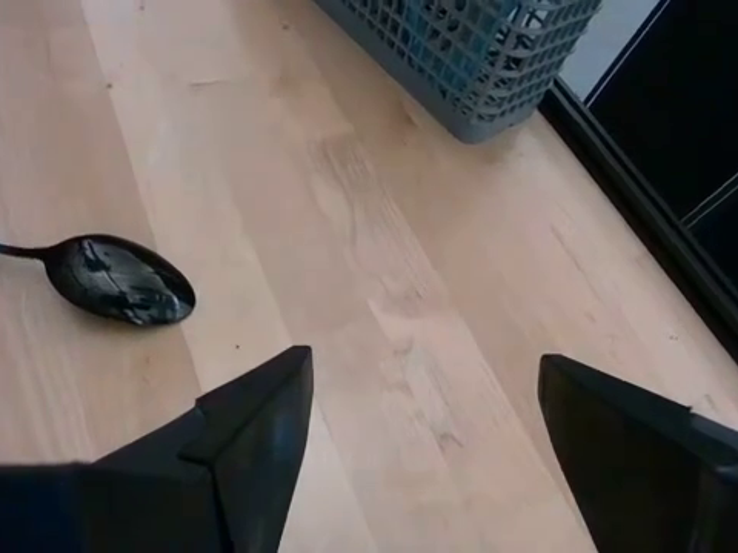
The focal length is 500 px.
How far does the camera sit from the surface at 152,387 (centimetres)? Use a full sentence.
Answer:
Along the camera's viewing axis, the surface at 152,387 is 22.4 centimetres out.
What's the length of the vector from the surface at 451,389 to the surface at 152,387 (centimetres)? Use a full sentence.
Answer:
In the real scene, the surface at 451,389 and the surface at 152,387 are separated by 14.2 centimetres, point to point.
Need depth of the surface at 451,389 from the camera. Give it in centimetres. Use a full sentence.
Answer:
Looking through the camera, the surface at 451,389 is about 25.4 centimetres away.
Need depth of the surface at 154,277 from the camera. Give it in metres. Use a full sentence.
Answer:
The depth of the surface at 154,277 is 0.240 metres.
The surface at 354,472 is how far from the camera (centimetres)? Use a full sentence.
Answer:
Relative to the camera, the surface at 354,472 sits at a depth of 22.3 centimetres.
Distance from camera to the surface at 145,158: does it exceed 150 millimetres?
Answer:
yes
